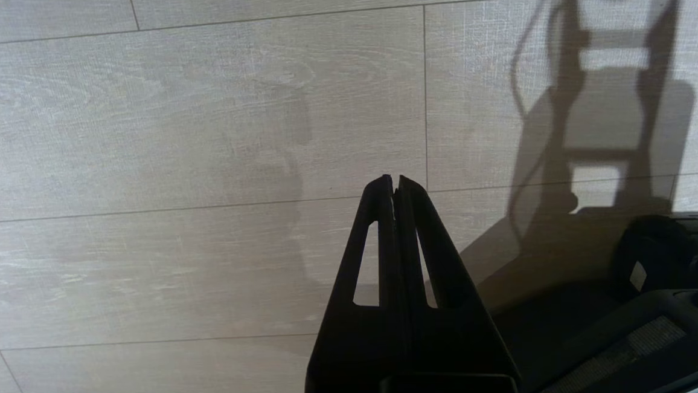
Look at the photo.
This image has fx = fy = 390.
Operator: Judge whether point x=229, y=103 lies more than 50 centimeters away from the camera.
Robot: No
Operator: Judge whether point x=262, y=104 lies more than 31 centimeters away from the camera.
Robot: Yes
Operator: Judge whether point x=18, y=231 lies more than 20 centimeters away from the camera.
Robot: Yes
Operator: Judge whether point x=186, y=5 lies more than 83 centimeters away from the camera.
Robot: No
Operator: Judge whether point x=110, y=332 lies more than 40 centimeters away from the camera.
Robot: Yes
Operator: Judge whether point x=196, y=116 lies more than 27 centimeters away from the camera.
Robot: Yes
